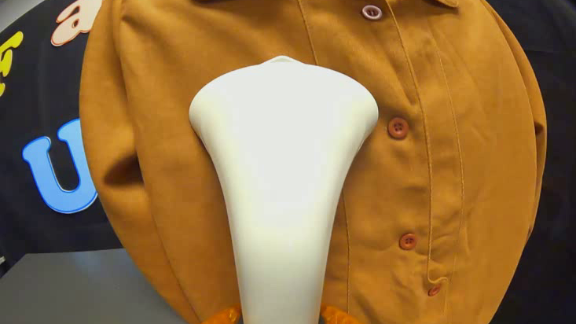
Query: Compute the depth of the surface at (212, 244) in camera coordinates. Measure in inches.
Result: 6.5
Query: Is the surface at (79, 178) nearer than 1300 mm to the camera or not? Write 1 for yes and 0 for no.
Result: 1
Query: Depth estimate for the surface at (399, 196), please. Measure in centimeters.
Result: 17.4
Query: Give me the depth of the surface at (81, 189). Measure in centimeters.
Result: 62.5
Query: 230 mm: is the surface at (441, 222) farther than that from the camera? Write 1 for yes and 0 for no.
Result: 0
